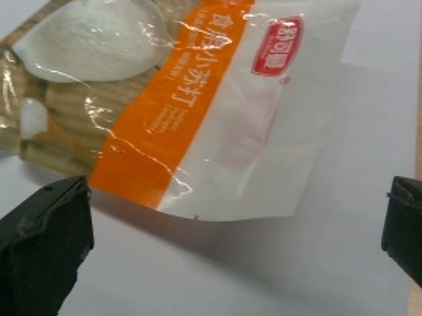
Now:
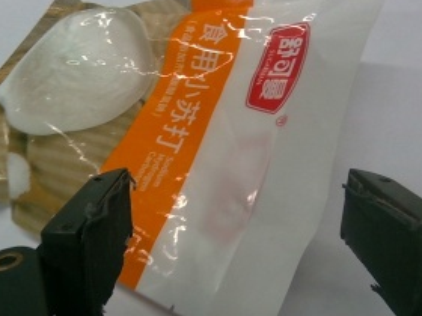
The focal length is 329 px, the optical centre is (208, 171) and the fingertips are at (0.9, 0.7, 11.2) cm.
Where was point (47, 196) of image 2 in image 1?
[65, 135]
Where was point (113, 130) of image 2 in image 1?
[132, 85]
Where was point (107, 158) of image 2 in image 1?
[127, 106]
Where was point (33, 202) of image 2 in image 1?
[50, 140]
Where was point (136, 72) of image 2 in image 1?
[152, 44]
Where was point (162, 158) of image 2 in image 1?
[177, 110]
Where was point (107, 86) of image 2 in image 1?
[125, 52]
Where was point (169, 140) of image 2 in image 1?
[183, 97]
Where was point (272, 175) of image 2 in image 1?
[279, 119]
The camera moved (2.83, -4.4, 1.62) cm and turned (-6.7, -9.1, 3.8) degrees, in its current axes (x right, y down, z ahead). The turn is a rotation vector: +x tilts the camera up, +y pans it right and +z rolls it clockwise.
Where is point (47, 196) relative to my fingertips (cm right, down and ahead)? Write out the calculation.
In image 1: (65, 135)
Lens distortion: small
Corrected for the turn = (65, 135) rotated by (6.7, 9.1, -3.8) degrees = (118, 106)
Disparity in y = 106 − 196 = -90 px
Pixels from centre = 106 − 171 = -65 px
Depth = (focal length × move down − pixels from centre × move ahead) ÷ disparity = (329 × (-4.4) − (-65) × 1.62) ÷ (-90) = (-1447.6 − (-105.3)) ÷ (-90) = -1342.3 ÷ (-90) = 14.9 cm
Right of the camera = (x − centre x) × depth ÷ focal length = (47 − 208) × 14.9 ÷ 329 = -7.3 cm
Down from the camera = (y − centre y) × depth ÷ focal length = (196 − 171) × 14.9 ÷ 329 = 1.1 cm
From the fingertips = (right, down, depth) − fingertips = (-7.3, 1.1, 14.9) − (0.9, 0.7, 11.2) = (-8.2, 0.4, 3.7) cm
Would closing now pinch that exact spot? no
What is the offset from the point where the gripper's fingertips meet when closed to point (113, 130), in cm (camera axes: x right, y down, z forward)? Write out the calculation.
In image 1: (132, 85)
Lens distortion: small
Corrected for the turn = (132, 85) rotated by (6.7, 9.1, -3.8) degrees = (177, 49)
Disparity in y = 49 − 130 = -81 px
Pixels from centre = 49 − 171 = -122 px
Depth = (focal length × move down − pixels from centre × move ahead) ÷ disparity = (329 × (-4.4) − (-122) × 1.62) ÷ (-81) = (-1447.6 − (-197.64)) ÷ (-81) = -1249.96 ÷ (-81) = 15.4 cm
Right of the camera = (x − centre x) × depth ÷ focal length = (113 − 208) × 15.4 ÷ 329 = -4.4 cm
Down from the camera = (y − centre y) × depth ÷ focal length = (130 − 171) × 15.4 ÷ 329 = -1.9 cm
From the fingertips = (right, down, depth) − fingertips = (-4.4, -1.9, 15.4) − (0.9, 0.7, 11.2) = (-5.3, -2.6, 4.2) cm
Would closing now pinch that exact spot? no
